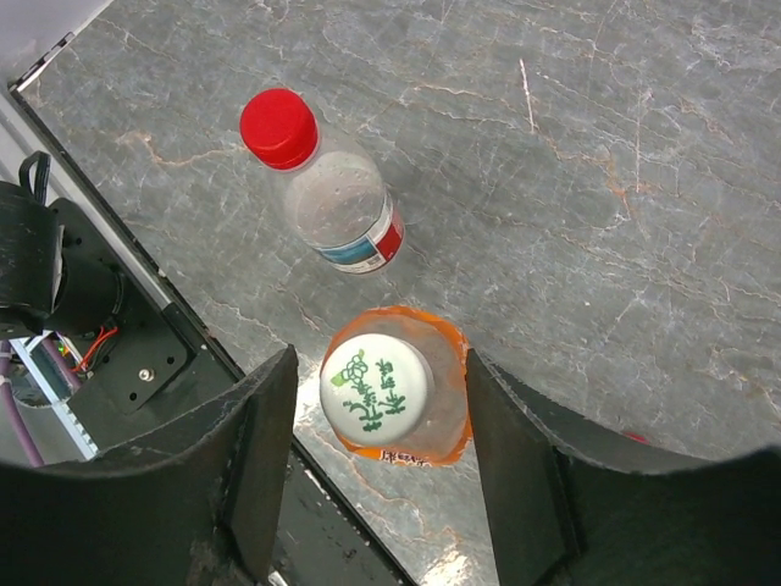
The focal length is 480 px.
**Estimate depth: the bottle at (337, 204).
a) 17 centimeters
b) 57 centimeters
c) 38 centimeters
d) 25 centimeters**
d

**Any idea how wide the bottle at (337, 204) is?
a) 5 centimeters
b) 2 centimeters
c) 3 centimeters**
a

